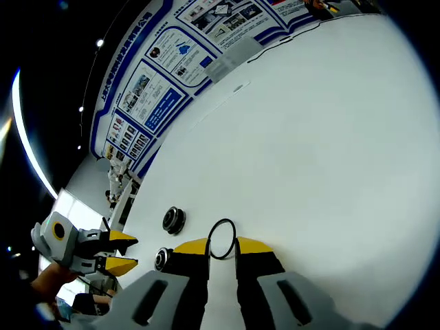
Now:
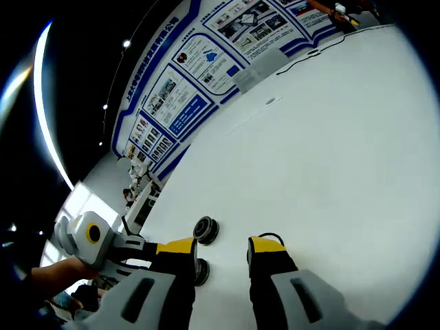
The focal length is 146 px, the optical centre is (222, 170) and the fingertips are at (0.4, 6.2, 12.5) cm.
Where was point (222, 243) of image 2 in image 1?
[189, 232]
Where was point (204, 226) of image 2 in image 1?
[171, 216]
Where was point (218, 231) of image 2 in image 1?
[185, 220]
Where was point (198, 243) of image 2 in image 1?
[167, 234]
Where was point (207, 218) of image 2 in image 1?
[173, 208]
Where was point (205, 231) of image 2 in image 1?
[172, 221]
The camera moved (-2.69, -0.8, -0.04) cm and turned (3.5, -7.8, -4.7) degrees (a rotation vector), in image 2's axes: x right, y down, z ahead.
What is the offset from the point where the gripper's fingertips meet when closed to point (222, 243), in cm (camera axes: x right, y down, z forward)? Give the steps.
In image 1: (189, 232)
Lens distortion: too large to triangulate
Depth ≈ 18.1 cm
Right of the camera ≈ -0.1 cm
Down from the camera ≈ 10.0 cm
From the fingertips = (right, down, depth) - fingertips = (-0.1, 10.0, 18.1) - (0.4, 6.2, 12.5) = (-0.5, 3.8, 5.6) cm
Is that point where the fingertips would close? no
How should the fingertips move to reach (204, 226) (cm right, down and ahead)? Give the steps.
In image 1: (171, 216)
Lens distortion: too large to triangulate
Depth ≈ 20.4 cm
Right of the camera ≈ -2.7 cm
Down from the camera ≈ 8.4 cm
From the fingertips = (right, down, depth) - fingertips = (-2.7, 8.4, 20.4) - (0.4, 6.2, 12.5) = (-3.1, 2.2, 7.9) cm
Is that point where the fingertips would close? no
